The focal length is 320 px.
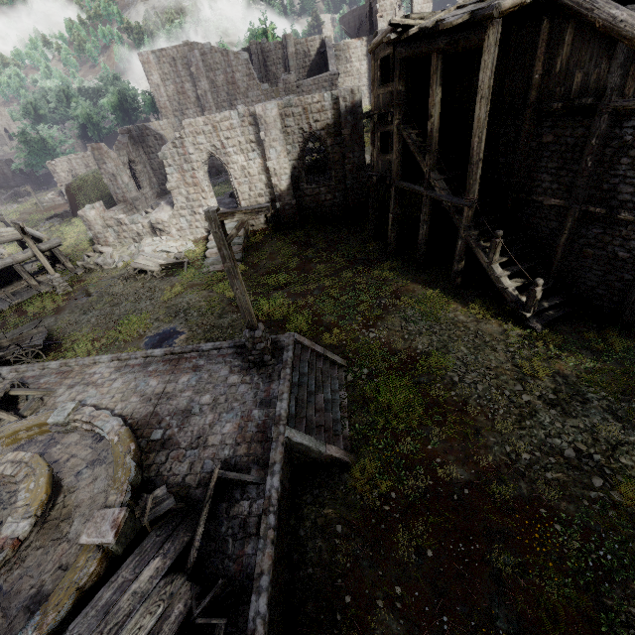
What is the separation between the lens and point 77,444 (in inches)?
312

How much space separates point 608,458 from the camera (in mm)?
7652

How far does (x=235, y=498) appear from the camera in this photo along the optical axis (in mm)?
6754

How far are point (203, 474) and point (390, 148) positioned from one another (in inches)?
615

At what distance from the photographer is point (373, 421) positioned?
9.45 m

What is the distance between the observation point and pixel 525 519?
274 inches

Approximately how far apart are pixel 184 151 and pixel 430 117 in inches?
615

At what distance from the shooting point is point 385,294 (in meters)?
14.8

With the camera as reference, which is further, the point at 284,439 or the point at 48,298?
the point at 48,298

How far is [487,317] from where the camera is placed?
12.3 meters

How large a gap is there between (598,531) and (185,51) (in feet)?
151

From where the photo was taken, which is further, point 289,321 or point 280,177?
point 280,177

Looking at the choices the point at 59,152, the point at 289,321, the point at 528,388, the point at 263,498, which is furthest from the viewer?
the point at 59,152

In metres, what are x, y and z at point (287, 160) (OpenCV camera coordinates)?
(-1.95, -10.12, 20.42)

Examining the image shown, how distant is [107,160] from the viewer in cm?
2491

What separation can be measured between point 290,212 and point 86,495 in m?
19.5

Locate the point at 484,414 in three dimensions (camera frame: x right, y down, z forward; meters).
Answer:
(4.80, 2.78, 9.12)

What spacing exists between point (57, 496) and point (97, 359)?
554cm

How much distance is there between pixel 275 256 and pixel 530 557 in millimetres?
18179

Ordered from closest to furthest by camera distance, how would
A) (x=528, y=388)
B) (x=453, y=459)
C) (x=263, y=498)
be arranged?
1. (x=263, y=498)
2. (x=453, y=459)
3. (x=528, y=388)

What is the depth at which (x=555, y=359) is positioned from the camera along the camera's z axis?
10.3 meters

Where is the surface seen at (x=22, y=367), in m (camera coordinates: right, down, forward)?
(-10.86, 1.84, 11.68)

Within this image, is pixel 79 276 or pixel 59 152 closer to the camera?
pixel 79 276
